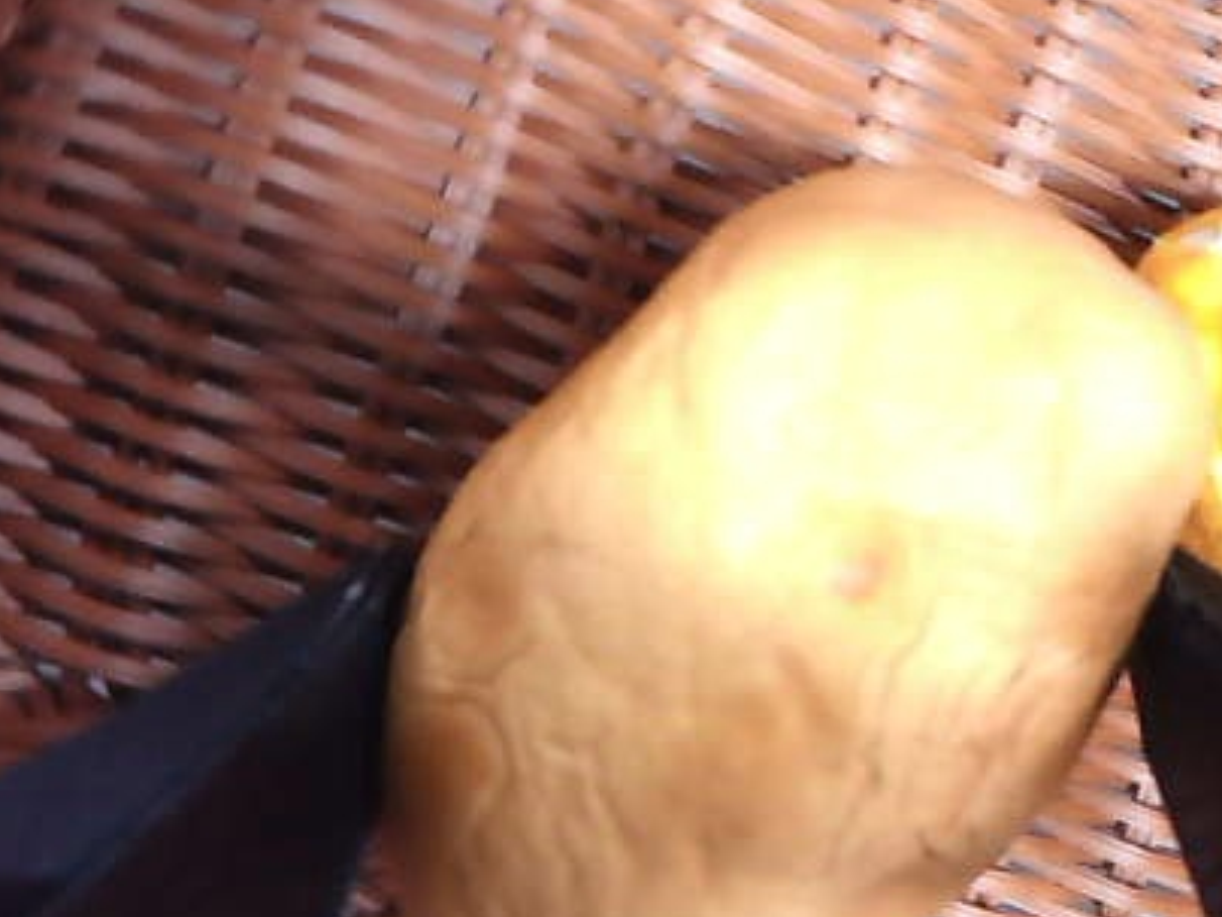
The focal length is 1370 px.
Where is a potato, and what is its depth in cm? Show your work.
Location: (775, 615)
Endpoints: (551, 396), (1001, 845)
Apparent size = √((1001 − 551)² + (845 − 396)²) = 636 px
Physical size ≈ 5.5 cm
Distance from the camera = focal length × physical size / apparent size = 1370 × 5.5 / 636 = 11.8 cm
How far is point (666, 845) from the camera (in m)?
0.12
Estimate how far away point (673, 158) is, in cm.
17.1
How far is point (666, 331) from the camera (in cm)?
11.9
